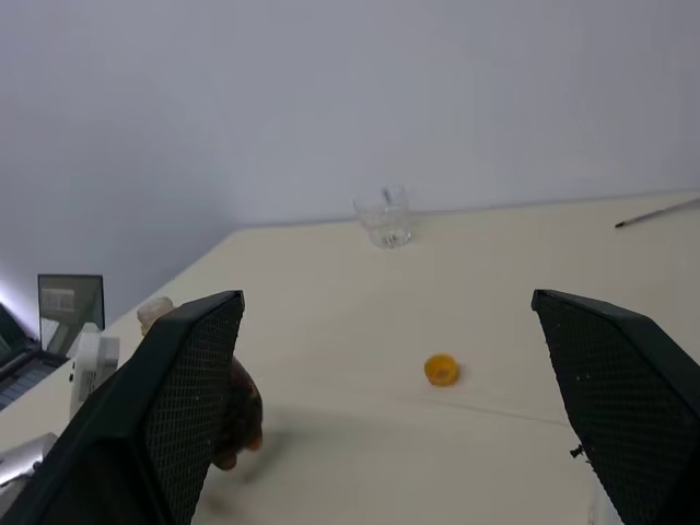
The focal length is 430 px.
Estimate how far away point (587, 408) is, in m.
0.081
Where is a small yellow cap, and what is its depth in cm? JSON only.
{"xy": [441, 366], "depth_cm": 40.2}
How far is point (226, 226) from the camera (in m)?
0.995
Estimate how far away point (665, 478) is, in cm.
6.3
